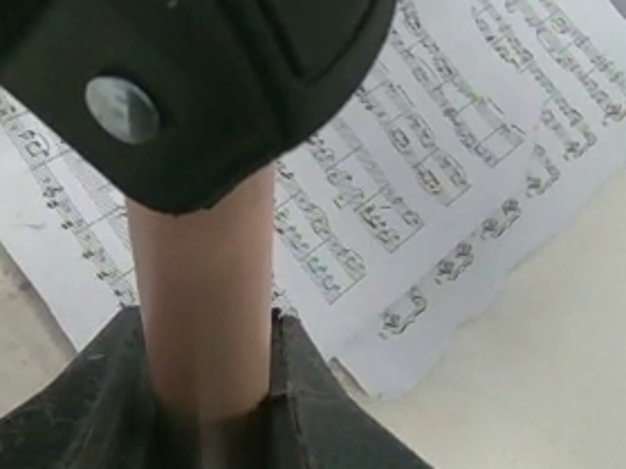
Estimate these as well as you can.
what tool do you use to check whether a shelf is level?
a spirit level
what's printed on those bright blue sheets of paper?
the sheets aren't blue, they're white with dark markings that look like sheet music.
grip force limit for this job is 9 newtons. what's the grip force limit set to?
the grip force limit is 9 newtons.
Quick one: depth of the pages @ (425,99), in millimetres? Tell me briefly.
I'd say 476 mm.
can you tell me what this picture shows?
it shows white sheets with what looks like printed music on a pale surface, partly blocked by a dark piece with a round metal fastener and a brownish-pink cylinder in front.
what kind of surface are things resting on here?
they're lying on a plain, pale cream or beige surface.
